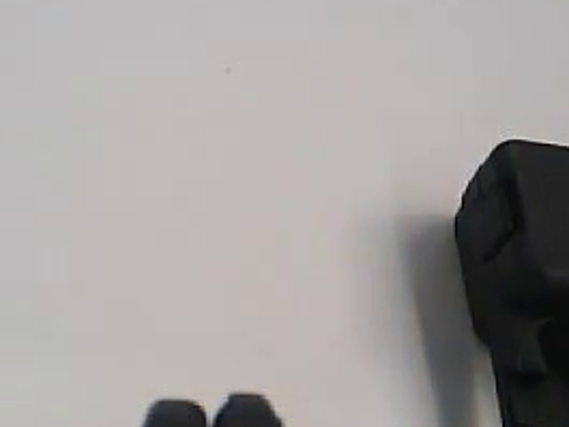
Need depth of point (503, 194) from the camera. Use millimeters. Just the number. 459
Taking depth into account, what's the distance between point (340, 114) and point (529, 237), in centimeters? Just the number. 14.4
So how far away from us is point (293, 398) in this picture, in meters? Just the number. 0.432
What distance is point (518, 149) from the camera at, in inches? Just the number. 18.6
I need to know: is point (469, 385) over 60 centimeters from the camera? no
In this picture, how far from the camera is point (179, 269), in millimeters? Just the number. 462
